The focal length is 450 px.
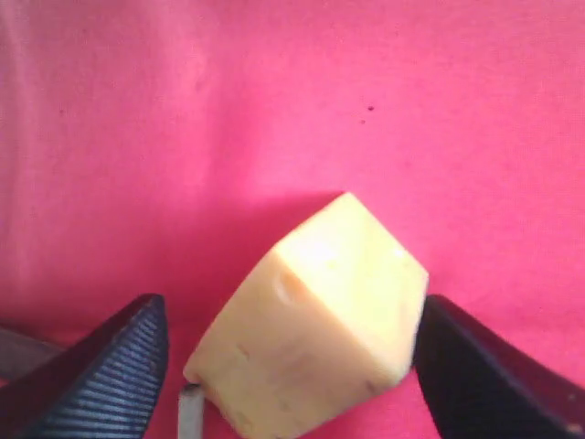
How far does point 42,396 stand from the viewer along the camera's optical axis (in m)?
0.071

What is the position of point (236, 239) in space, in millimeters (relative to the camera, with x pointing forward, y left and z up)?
(127, 15, -11)

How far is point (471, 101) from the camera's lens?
0.118 meters

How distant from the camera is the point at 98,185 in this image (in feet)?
0.432

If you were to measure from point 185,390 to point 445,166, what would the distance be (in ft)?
0.302

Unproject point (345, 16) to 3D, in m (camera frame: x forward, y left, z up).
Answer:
(0.121, -0.015, 0.050)

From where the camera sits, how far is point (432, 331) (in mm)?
108

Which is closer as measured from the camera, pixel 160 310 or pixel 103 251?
pixel 160 310

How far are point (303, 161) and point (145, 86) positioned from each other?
0.050 metres

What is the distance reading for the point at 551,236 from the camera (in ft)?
0.383

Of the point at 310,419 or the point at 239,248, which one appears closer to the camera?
the point at 310,419

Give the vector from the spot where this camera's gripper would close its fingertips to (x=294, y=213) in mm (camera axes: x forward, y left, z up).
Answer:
(5, -2, 29)

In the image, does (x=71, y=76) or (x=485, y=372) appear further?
(x=71, y=76)

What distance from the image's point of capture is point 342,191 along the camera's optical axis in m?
0.123

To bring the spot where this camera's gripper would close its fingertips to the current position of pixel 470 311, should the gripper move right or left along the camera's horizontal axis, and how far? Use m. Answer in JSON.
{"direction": "right", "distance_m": 0.048}

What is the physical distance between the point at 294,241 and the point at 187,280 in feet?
0.172

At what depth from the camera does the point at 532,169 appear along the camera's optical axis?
0.117 m

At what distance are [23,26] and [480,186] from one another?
0.136 meters

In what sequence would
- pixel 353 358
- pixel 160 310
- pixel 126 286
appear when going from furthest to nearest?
pixel 126 286 > pixel 160 310 > pixel 353 358

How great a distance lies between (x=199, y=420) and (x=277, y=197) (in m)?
0.065

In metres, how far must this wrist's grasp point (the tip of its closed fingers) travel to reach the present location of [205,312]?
0.025

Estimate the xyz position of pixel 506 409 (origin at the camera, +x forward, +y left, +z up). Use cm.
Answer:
(7.6, -3.6, -3.5)

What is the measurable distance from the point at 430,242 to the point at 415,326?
32 millimetres

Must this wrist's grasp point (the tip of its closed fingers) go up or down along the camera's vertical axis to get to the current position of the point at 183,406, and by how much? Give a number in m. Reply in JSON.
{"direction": "down", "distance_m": 0.023}

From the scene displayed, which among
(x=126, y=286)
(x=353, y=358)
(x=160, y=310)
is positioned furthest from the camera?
(x=126, y=286)

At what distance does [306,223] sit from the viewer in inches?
3.74

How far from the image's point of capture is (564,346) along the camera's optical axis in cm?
11.7
